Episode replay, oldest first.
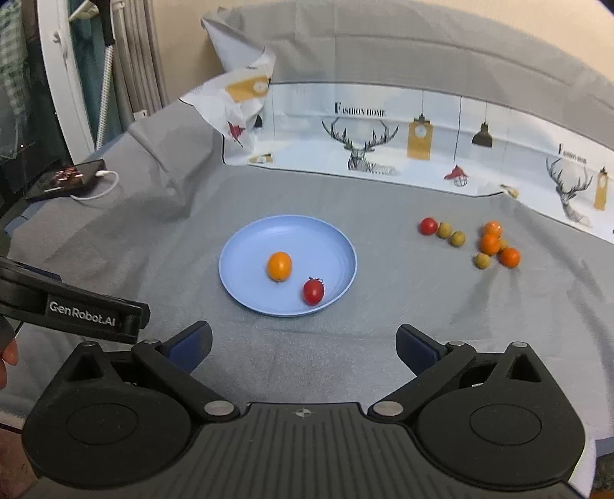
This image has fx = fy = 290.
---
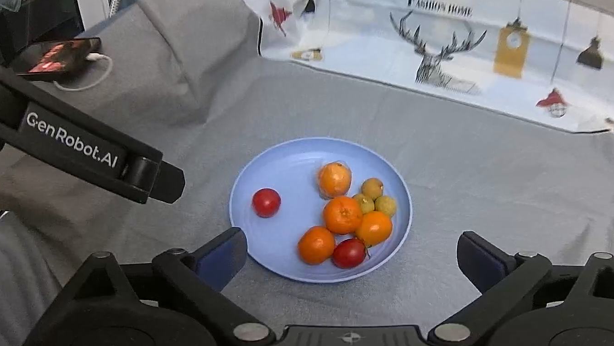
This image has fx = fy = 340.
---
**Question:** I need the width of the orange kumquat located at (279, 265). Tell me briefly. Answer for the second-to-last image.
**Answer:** About 0.032 m across.

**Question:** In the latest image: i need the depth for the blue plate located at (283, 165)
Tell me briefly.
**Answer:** 0.405 m.

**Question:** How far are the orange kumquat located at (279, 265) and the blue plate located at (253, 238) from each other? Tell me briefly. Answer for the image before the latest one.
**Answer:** Estimated: 0.090 m.

